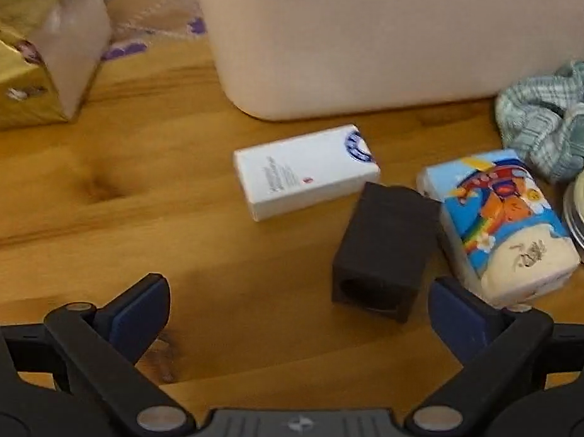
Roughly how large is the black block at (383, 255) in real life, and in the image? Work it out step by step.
Physical size ≈ 4.9 cm
Endpoints: (363, 308), (409, 189)
Size in the image = √((409 − 363)² + (308 − 189)²) = 128 px
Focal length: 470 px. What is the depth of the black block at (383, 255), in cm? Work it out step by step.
Distance = focal length × physical size / size in the image = 470 × 4.9 / 128 = 18.0 cm
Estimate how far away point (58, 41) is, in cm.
24.2
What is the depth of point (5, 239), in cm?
20.9
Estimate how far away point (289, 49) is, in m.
0.20
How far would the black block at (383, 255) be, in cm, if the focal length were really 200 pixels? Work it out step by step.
Distance = focal length × physical size / size in the image = 200 × 4.9 / 128 = 7.7 cm
